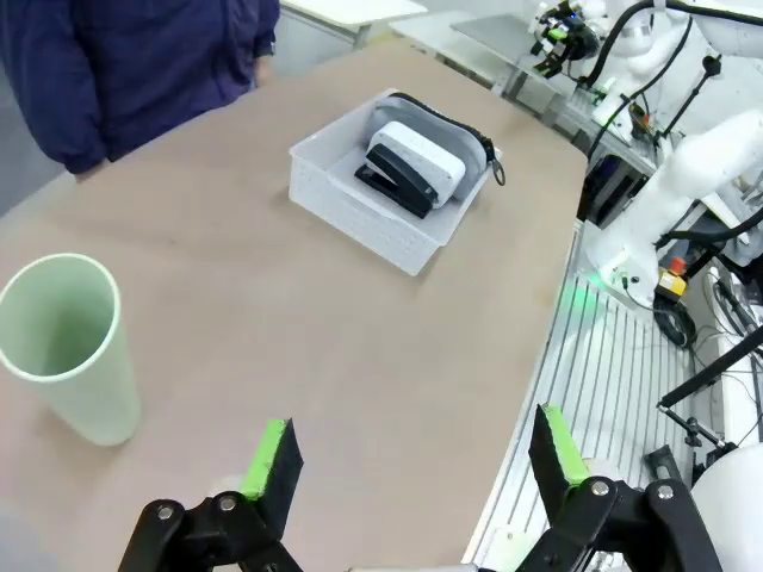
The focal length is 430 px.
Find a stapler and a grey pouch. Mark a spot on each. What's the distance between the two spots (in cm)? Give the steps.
Stapler: pixel (407, 166), depth ≈ 58.4 cm
Grey pouch: pixel (457, 137), depth ≈ 59.6 cm
Offset across the image ≈ 9.1 cm
Depth offset = 59.6 - 58.4 = 1.2 cm
Total distance = sqrt(offset across the image^2 + depth offset^2) = sqrt(9.1^2 + 1.2^2) = 9.2 cm
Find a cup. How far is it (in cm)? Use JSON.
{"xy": [62, 330], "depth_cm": 26.0}
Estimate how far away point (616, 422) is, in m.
0.708
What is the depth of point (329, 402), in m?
0.403
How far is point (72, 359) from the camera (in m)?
0.286
